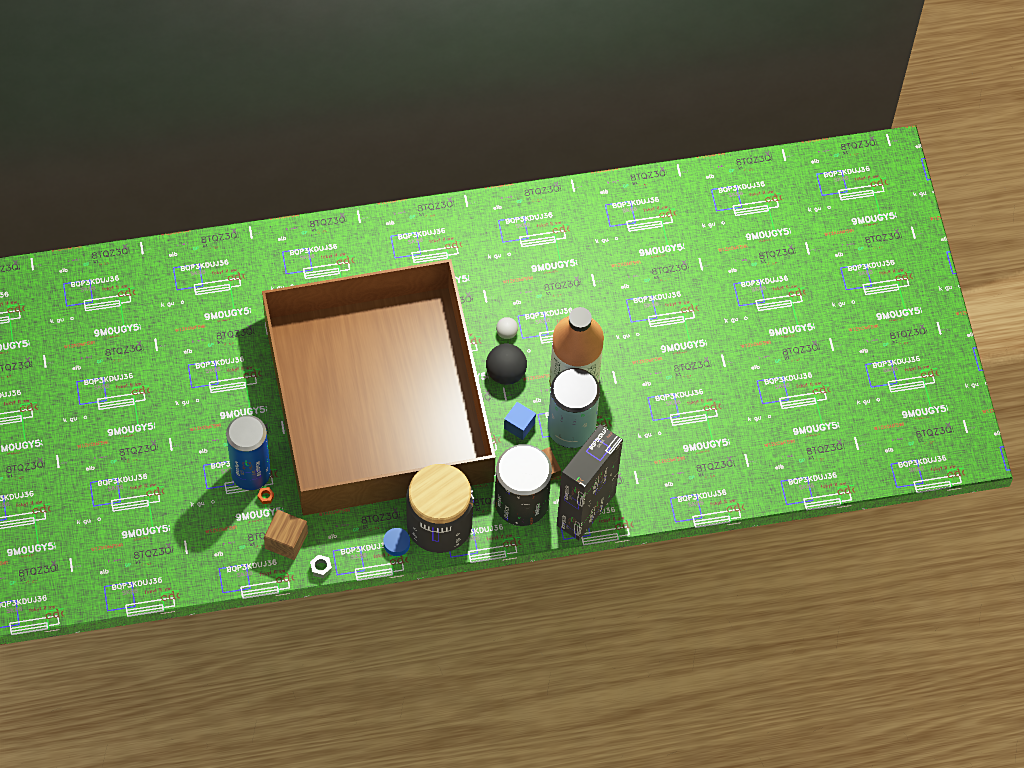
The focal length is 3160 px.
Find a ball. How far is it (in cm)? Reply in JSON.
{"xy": [506, 364], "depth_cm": 430.1}
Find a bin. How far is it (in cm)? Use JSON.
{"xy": [376, 384], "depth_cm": 433.9}
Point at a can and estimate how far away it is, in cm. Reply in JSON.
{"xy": [573, 407], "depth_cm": 420.0}
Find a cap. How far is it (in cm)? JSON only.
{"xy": [396, 542], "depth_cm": 422.4}
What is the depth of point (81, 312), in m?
4.380
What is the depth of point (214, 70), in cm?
426.5
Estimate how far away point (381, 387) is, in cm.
433.8
